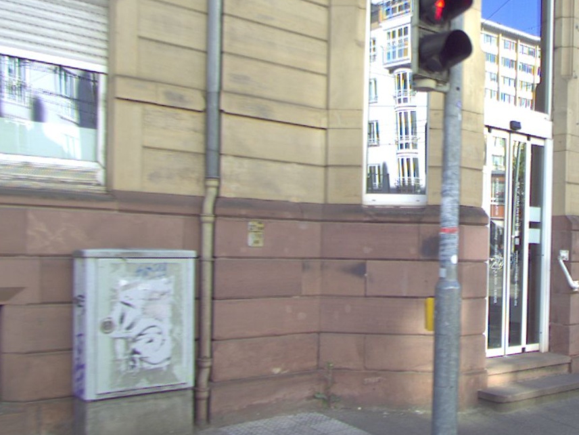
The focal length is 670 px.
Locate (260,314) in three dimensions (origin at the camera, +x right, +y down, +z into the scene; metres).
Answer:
(-0.23, 0.78, 5.66)

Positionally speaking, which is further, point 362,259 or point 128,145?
point 362,259

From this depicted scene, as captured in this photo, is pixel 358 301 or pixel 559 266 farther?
pixel 559 266

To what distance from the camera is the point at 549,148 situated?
6.88 m

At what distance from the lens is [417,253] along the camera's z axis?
19.0 feet

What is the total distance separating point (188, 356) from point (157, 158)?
148 cm

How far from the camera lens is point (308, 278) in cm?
591

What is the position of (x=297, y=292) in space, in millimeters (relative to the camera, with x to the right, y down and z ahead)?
(83, 623, 5846)

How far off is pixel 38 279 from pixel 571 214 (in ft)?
16.5

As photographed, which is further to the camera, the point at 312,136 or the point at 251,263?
the point at 312,136

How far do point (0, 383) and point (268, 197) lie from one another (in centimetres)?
237

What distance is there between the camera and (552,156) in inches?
270

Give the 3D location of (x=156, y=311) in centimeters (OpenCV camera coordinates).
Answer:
(-91, 63, 486)

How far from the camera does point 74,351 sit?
486 cm

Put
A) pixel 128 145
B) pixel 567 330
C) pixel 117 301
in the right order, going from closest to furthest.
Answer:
pixel 117 301, pixel 128 145, pixel 567 330

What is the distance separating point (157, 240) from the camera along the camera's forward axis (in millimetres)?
5323

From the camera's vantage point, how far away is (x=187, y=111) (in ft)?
18.1

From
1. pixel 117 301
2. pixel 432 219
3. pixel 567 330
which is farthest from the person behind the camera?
pixel 567 330

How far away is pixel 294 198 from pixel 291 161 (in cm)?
31

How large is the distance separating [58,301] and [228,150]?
1687 mm

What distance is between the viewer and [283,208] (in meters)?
5.88

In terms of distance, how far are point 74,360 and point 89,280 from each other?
613mm

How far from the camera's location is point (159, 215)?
5.31 metres
